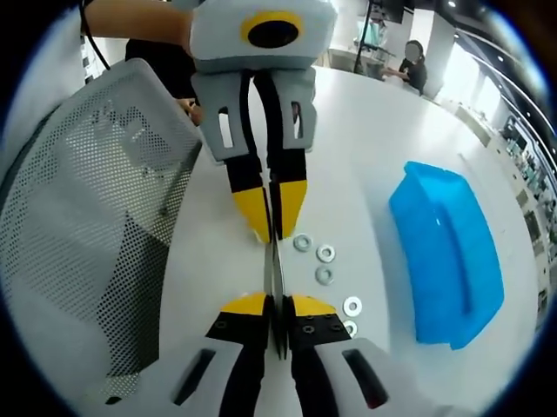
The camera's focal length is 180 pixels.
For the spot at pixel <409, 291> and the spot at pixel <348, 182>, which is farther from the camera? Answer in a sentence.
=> I think the spot at pixel <348, 182>.
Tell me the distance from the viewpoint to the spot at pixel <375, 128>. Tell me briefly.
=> Roughly 26.5 centimetres from the viewpoint.
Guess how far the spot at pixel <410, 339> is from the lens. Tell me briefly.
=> Approximately 9.9 centimetres.
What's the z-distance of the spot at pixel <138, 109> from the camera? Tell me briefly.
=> Roughly 13.6 centimetres.
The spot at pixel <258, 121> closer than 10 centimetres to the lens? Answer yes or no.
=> no
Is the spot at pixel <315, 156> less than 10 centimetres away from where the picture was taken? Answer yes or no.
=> no
